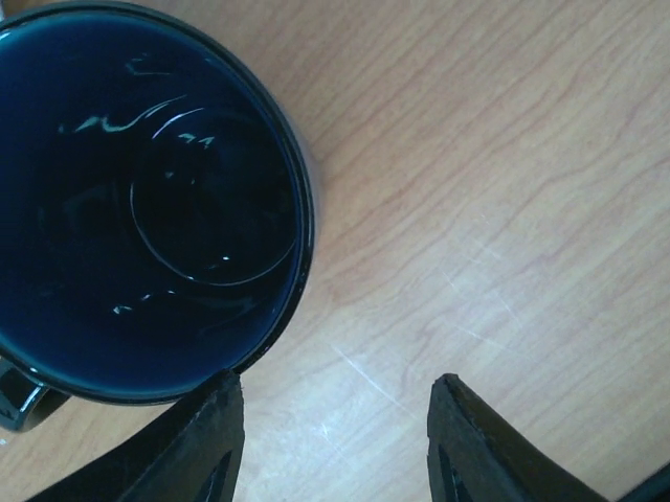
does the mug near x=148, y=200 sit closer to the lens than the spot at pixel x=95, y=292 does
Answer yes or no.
No.

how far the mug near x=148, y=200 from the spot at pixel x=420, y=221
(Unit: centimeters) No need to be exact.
Just about 11 cm.

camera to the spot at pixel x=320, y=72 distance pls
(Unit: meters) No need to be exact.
0.16 m or so.

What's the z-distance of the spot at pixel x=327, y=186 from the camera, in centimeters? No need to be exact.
About 17 cm from the camera.

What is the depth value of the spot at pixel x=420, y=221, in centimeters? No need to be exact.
That's 17 cm.

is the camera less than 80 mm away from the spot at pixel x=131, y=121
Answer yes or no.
No.

